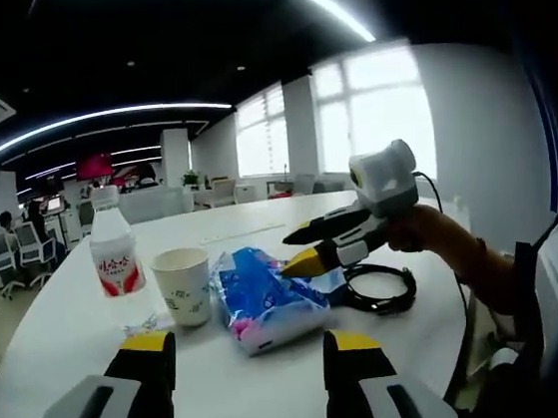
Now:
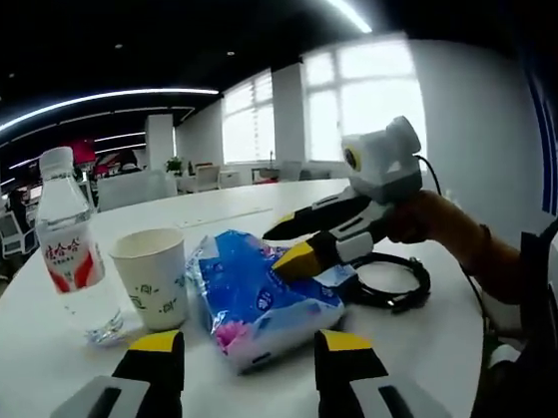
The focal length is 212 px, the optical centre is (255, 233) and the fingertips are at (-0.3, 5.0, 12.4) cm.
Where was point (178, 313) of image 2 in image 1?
[203, 313]
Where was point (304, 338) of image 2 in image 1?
[299, 332]
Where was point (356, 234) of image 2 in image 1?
[354, 242]
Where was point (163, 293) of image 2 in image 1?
[192, 297]
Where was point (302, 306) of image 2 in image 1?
[298, 305]
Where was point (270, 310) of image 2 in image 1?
[272, 307]
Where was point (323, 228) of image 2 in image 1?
[328, 237]
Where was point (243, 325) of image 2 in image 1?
[252, 320]
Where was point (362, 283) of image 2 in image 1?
[353, 291]
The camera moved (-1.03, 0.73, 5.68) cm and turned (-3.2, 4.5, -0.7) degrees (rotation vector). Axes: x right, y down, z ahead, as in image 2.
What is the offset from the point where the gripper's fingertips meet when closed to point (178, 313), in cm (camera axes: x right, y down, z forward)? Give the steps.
Match in image 1: (203, 313)
Lens distortion: too large to triangulate
Estimated depth: about 17.6 cm
Right of the camera: about -7.1 cm
Down from the camera: about 7.4 cm
From the fingertips = (right, down, depth) - fingertips = (-7.1, 7.4, 17.6) - (-0.3, 5.0, 12.4) = (-6.8, 2.4, 5.2) cm
Would closing now pinch that exact spot? no
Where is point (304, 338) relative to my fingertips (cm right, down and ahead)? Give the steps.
Match in image 1: (299, 332)
Lens distortion: large, but it mostly cancels out here
Corrected for the turn = (299, 332) rotated by (3.2, -4.5, 0.7) degrees = (280, 317)
Disparity in x = 280 - 304 = -24 px
Pixels from centre = 280 - 255 = 25 px
Depth = (focal length * move right - pixels from centre * move ahead) / disparity = (212 * (-1.03) - 25 * 5.68) / (-24) = (-218.36 - 142) / (-24) = -360.36 / (-24) = 15.0 cm
Right of the camera: about 3.9 cm
Down from the camera: about 8.4 cm
From the fingertips = (right, down, depth) - fingertips = (3.9, 8.4, 15.0) - (-0.3, 5.0, 12.4) = (4.2, 3.4, 2.6) cm
Would closing now pinch that exact spot? no
